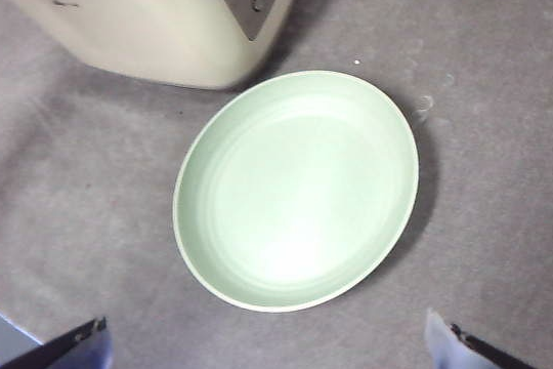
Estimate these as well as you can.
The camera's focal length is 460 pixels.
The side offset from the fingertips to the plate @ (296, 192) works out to 19 mm to the right.
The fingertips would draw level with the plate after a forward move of 239 mm.
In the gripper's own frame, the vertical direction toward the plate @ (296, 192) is down.
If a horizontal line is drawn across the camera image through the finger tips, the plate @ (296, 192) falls above it.
